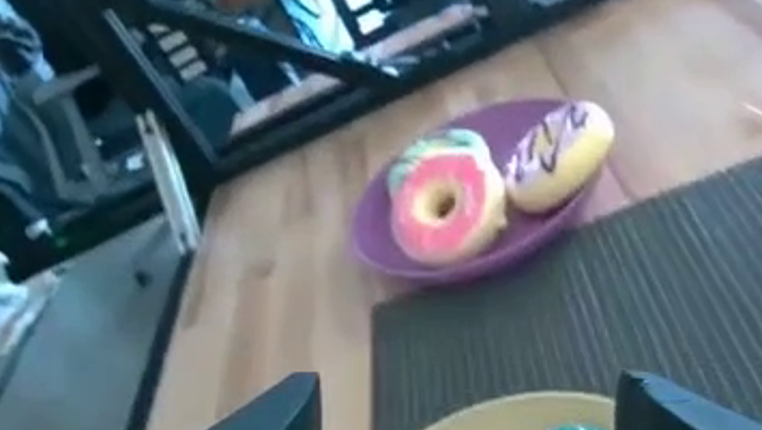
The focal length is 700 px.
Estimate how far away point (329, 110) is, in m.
0.74
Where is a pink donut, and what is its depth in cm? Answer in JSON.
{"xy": [441, 198], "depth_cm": 47.9}
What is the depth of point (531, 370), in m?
0.39
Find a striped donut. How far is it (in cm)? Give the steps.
Pixel: (554, 149)
Opposite edges: (512, 203), (605, 110)
Size in pixels = √((605 − 512)² + (203 − 110)²) = 132 px
Physical size ≈ 8.1 cm
Distance from the camera = focal length × physical size ÷ size in pixels = 700 × 8.1 ÷ 132 = 43.0 cm
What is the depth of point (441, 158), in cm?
48.1
